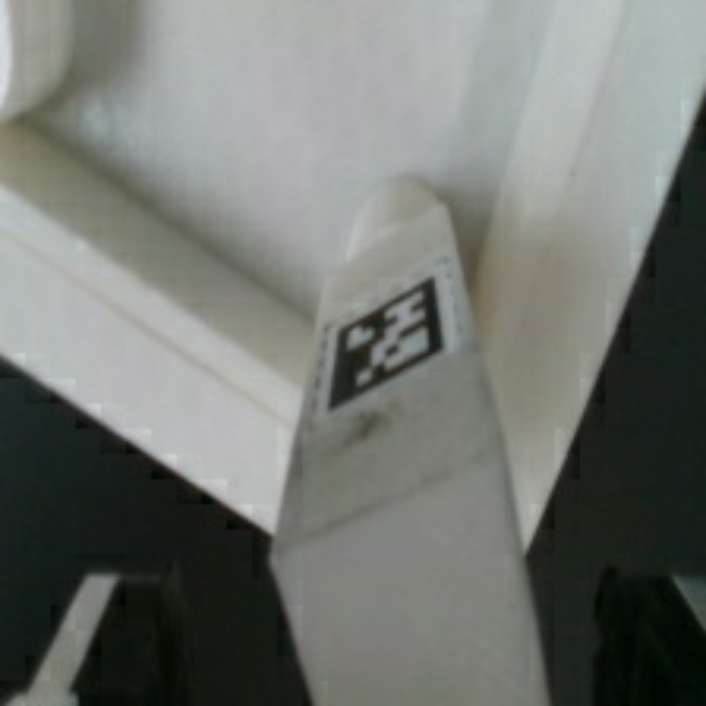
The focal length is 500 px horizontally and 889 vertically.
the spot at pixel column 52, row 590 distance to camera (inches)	7
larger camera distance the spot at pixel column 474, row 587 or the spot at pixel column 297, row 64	spot at pixel column 297, row 64
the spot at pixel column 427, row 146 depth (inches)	5
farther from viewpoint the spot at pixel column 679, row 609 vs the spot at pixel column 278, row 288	spot at pixel column 278, row 288
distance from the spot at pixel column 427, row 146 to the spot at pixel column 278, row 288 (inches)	2
